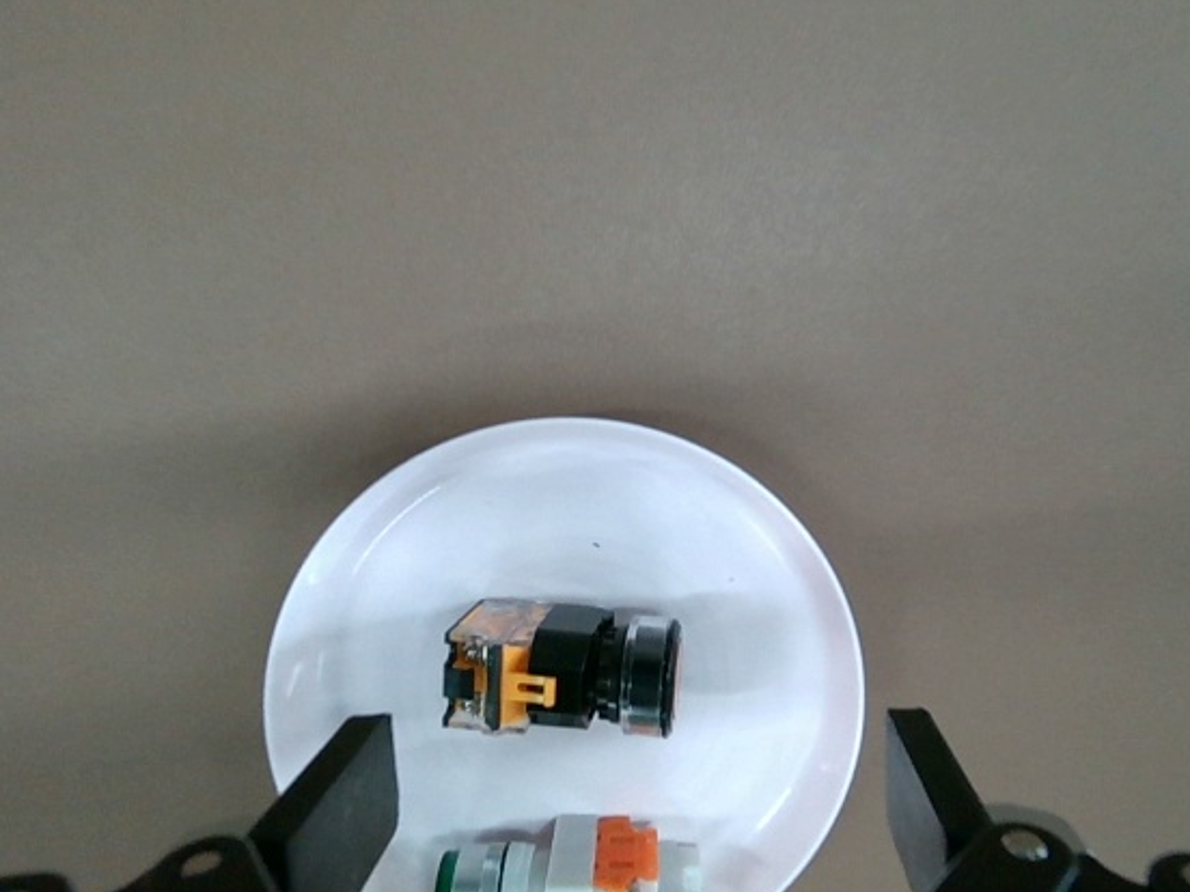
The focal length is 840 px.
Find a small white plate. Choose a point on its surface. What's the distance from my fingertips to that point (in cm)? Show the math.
Where the fingertips would meet: pixel (639, 727), depth ≈ 16.4 cm
Small white plate: pixel (568, 511), depth ≈ 26.6 cm
Forward = object depth - fingertip depth = 26.6 - 16.4 = 10.2 cm
Right of the fingertips ≈ -2.9 cm
Down from the fingertips ≈ -3.2 cm
Total distance = sqrt(forward^2 + right^2 + down^2) = sqrt(10.2^2 + (-2.9)^2 + (-3.2)^2) = 11.1 cm
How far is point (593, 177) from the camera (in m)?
0.26
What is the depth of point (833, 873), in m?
0.29
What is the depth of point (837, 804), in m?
0.27
